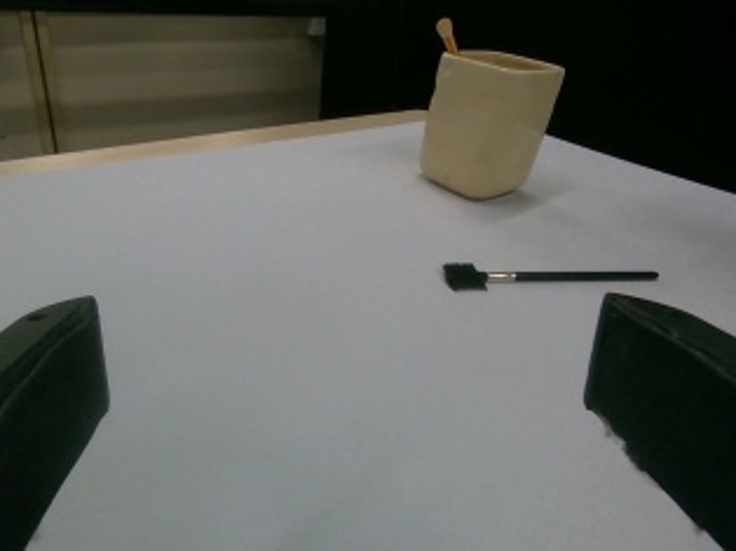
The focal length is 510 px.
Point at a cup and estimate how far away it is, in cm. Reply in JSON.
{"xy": [498, 87], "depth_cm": 39.4}
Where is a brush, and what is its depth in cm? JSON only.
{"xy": [462, 277], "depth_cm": 33.0}
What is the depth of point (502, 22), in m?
1.21
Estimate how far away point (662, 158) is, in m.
0.97
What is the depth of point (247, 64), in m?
1.69
